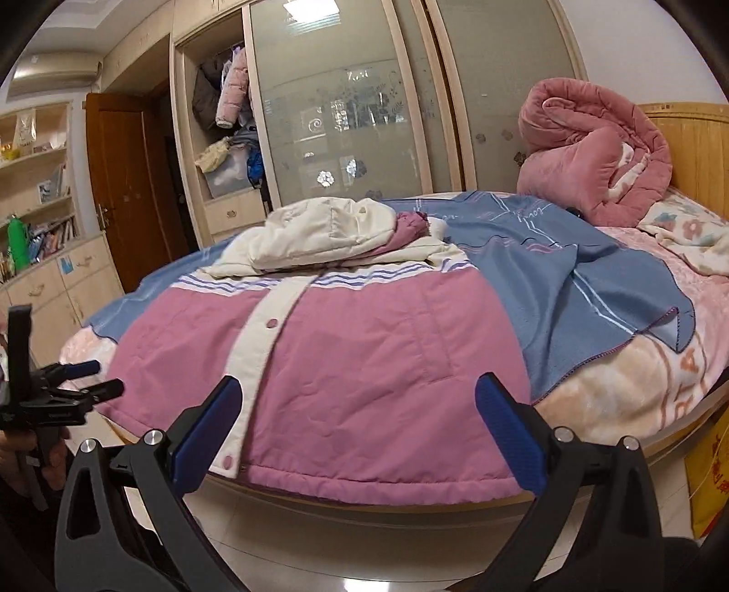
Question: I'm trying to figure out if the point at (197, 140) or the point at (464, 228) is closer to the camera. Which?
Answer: point at (464, 228)

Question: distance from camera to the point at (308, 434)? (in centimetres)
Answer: 21.4

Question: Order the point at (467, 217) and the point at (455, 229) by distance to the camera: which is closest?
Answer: point at (455, 229)

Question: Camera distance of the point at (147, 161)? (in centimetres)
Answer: 170.8

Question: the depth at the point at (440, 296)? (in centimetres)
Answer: 29.2

